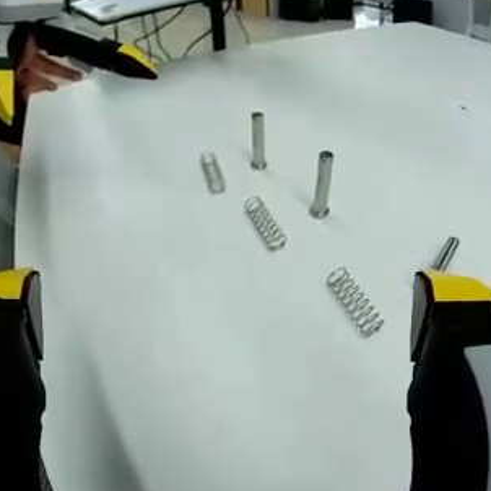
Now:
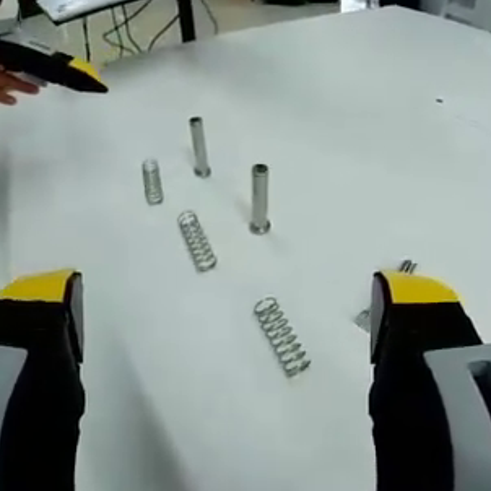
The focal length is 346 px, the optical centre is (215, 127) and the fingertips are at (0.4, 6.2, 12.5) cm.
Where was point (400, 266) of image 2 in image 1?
[444, 243]
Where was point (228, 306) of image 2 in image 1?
[299, 280]
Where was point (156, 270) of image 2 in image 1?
[227, 250]
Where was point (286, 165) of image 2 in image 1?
[344, 155]
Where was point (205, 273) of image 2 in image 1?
[275, 252]
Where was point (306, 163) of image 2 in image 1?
[354, 158]
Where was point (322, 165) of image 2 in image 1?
[369, 160]
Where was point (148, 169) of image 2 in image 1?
[207, 162]
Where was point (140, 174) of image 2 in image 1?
[199, 166]
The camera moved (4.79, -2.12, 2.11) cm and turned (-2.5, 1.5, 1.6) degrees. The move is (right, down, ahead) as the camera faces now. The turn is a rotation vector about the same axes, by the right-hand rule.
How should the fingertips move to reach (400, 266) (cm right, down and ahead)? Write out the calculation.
Match in image 1: (444, 243)
Lens distortion: significant, but it mostly cancels in the depth
Corrected for the turn = (444, 243) rotated by (2.5, -1.5, -1.6) degrees = (431, 219)
Parallax in y = 219 - 266 = -47 px
Pixels from centre = 219 - 127 = 92 px
Depth = (focal length * move down - pixels from centre * move ahead) / parallax = (346 * (-2.12) - 92 * 2.11) / (-47) = (-733.52 - 194.12) / (-47) = -927.64 / (-47) = 19.7 cm
Right of the camera: about 12.5 cm
Down from the camera: about 9.5 cm
From the fingertips = (right, down, depth) - fingertips = (12.5, 9.5, 19.7) - (0.4, 6.2, 12.5) = (12.1, 3.3, 7.2) cm
Between the fingers? no
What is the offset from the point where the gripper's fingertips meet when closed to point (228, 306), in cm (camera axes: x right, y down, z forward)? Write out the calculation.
Match in image 1: (299, 280)
Lens distortion: too large to triangulate
Depth by eye: about 19.9 cm
Right of the camera: about 0.8 cm
Down from the camera: about 11.4 cm
From the fingertips = (right, down, depth) - fingertips = (0.8, 11.4, 19.9) - (0.4, 6.2, 12.5) = (0.4, 5.2, 7.4) cm
Between the fingers? no
